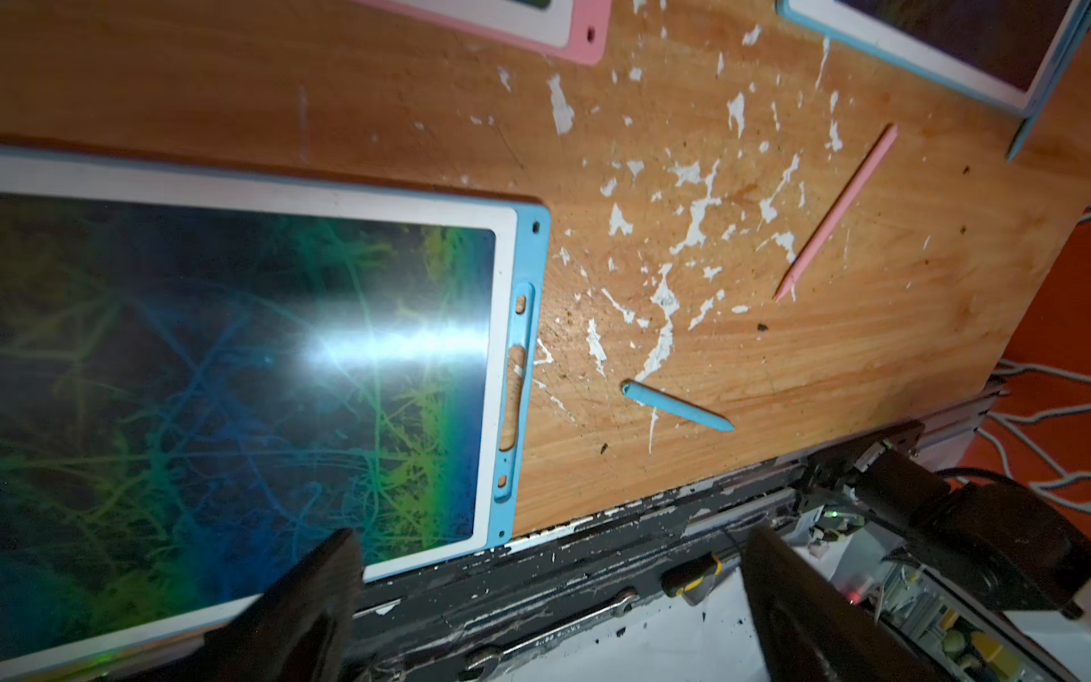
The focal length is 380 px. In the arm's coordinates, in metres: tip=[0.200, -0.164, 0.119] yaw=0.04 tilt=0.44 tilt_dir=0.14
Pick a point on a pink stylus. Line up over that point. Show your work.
Pink stylus: pixel (884, 143)
Spot straight below the gripper: (459, 361)
Offset right in the image ≈ 0.269 m
Offset up in the image ≈ 0.085 m
Image right, in the arm's axes = (cos(yaw), sin(yaw)) = (cos(0.04), sin(0.04)) = (0.999, 0.040)
Image up, in the arm's axes = (-sin(yaw), cos(yaw)) = (-0.040, 0.999)
Move = offset right × image right + offset up × image up = 0.269 × (0.999, 0.040) + 0.085 × (-0.040, 0.999) = (0.265, 0.096) m
Goal = tip + move = (0.200, -0.164) + (0.265, 0.096) = (0.465, -0.068) m
Distance to move = √(0.265² + 0.096²) = 0.282 m
Lined up before the move (within 0.02 m)? 0.282 ≥ 0.02, so no
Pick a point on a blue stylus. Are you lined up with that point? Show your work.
Blue stylus: pixel (638, 391)
Spot straight below the gripper: (459, 361)
Offset right in the image ≈ 0.103 m
Offset up in the image ≈ -0.043 m
Image right, in the arm's axes = (cos(yaw), sin(yaw)) = (cos(0.04), sin(0.04)) = (0.999, 0.040)
Image up, in the arm's axes = (-sin(yaw), cos(yaw)) = (-0.040, 0.999)
Move = offset right × image right + offset up × image up = 0.103 × (0.999, 0.040) + (-0.043) × (-0.040, 0.999) = (0.105, -0.039) m
Goal = tip + move = (0.200, -0.164) + (0.105, -0.039) = (0.305, -0.203) m
Distance to move = √(0.105² + (-0.039)²) = 0.112 m
Lined up (within 0.02 m)? 0.112 ≥ 0.02, so no
